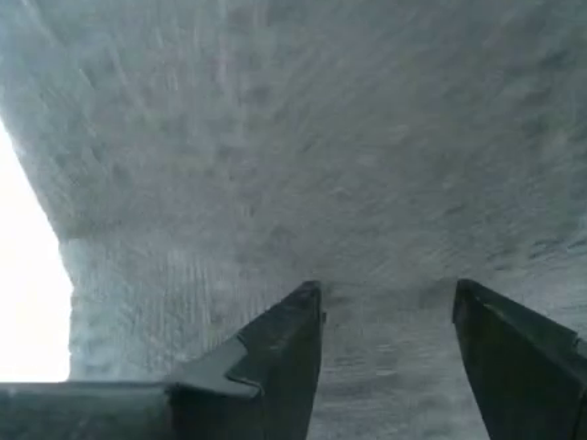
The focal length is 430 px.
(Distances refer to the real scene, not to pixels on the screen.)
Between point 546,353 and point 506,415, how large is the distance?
0.019m

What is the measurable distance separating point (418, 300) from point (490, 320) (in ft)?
0.096

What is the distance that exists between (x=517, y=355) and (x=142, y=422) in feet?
0.197

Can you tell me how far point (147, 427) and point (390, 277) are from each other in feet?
0.263

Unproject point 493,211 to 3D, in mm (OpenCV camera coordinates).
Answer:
(51, -2, 106)

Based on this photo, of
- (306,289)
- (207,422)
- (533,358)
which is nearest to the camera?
(207,422)

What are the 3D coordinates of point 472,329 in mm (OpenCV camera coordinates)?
(38, 23, 88)

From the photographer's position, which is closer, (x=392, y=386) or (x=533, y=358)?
(x=533, y=358)

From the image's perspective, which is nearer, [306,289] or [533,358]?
[533,358]

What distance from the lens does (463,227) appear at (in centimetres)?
10.7

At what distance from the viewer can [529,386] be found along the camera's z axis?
6.5 centimetres

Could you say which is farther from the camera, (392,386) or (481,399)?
(392,386)

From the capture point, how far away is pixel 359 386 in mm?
107

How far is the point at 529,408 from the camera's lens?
0.065 meters

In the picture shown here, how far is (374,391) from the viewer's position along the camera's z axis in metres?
0.107

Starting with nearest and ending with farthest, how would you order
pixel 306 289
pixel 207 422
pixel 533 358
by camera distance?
pixel 207 422, pixel 533 358, pixel 306 289

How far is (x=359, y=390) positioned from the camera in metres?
0.107

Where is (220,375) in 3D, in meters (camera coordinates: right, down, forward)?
(-0.010, 0.022, 0.062)

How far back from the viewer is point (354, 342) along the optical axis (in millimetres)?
109

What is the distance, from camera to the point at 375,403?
0.350 ft

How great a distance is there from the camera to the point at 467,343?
9.1 cm

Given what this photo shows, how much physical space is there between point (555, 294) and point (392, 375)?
0.152 ft

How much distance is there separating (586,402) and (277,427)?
4.4cm
